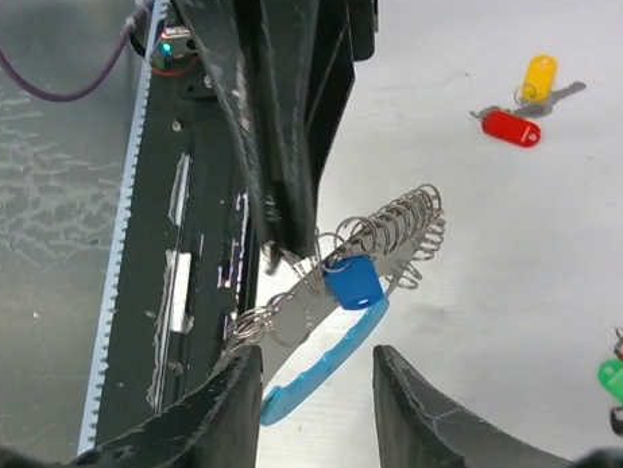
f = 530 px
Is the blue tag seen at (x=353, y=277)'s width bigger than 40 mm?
no
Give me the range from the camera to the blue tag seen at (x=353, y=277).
approximately 203 mm
